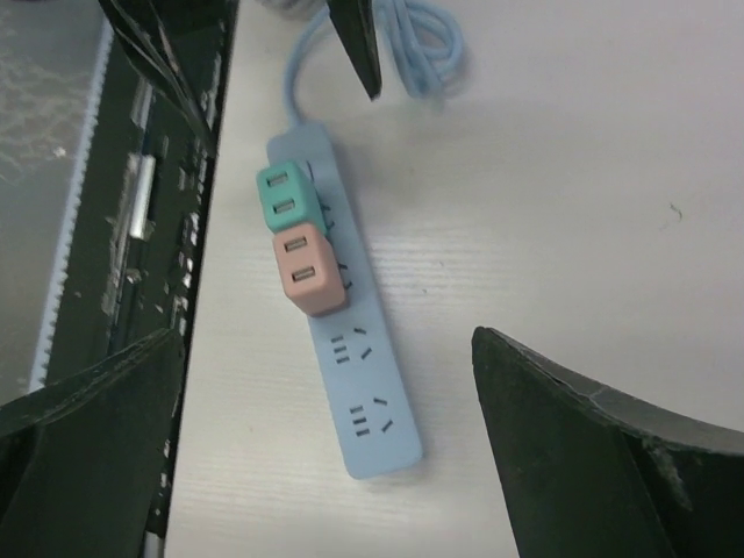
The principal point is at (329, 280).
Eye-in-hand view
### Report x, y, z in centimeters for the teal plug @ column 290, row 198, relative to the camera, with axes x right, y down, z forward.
(-2.2, -4.5, 27.7)

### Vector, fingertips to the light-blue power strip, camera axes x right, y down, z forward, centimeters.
(1.4, 1.6, 14.4)

